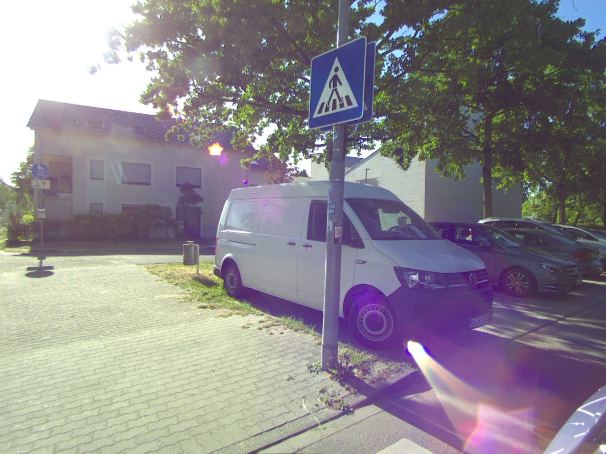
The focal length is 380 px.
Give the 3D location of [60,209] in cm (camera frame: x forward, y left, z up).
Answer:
(2405, 1596, 110)

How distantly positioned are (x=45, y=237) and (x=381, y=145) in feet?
67.7

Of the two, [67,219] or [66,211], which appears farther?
[66,211]

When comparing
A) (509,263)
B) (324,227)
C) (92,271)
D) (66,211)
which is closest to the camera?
(324,227)

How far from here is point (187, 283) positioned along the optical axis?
25.5 feet

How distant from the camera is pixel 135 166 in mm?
26271

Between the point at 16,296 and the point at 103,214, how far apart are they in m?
18.2

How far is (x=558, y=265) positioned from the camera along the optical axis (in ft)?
26.3

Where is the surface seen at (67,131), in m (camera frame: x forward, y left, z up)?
(23.86, 15.39, 6.04)

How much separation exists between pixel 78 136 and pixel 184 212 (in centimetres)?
832

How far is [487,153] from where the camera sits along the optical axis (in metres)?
20.2

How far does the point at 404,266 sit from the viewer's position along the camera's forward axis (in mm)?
4344

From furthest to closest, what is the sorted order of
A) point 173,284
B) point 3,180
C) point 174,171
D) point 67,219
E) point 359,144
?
point 3,180 → point 174,171 → point 67,219 → point 359,144 → point 173,284

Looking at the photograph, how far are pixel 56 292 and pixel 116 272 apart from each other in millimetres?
2264

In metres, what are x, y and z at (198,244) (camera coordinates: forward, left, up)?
(9.00, 2.53, -0.40)

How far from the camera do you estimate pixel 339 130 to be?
149 inches

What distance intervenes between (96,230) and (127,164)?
4870 mm

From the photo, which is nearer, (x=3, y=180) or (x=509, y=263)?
(x=509, y=263)

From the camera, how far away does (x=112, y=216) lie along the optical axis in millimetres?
22891

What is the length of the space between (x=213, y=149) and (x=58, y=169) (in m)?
11.0

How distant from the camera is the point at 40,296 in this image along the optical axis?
6.31 meters

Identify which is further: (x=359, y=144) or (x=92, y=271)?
(x=359, y=144)

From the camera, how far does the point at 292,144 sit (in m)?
16.5
